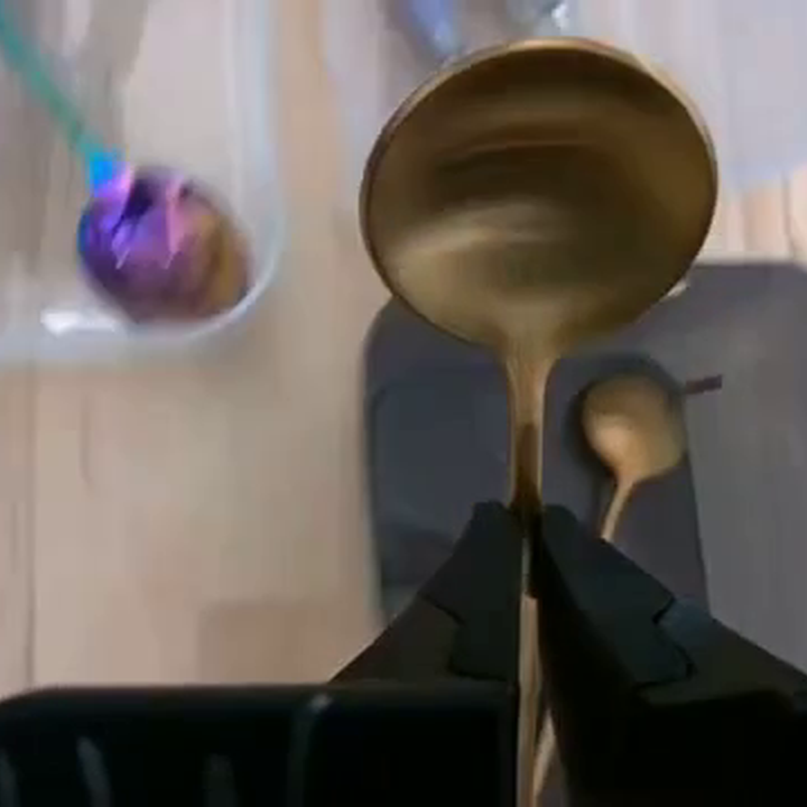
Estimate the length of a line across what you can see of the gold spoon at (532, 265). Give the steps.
Real size: about 4.5 cm
Edges: (366, 168), (629, 322)
Size in the image = sqrt((629 - 366)^2 + (322 - 168)^2) = 305 px
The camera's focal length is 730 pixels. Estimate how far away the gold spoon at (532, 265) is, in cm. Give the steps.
Distance from the camera = focal length * real size / size in the image = 730 * 4.5 / 305 = 10.8 cm
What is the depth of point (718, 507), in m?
0.262
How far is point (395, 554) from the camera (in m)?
0.242
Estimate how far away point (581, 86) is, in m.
0.102
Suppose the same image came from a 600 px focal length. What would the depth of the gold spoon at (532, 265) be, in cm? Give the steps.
Distance from the camera = focal length * real size / size in the image = 600 * 4.5 / 305 = 8.9 cm
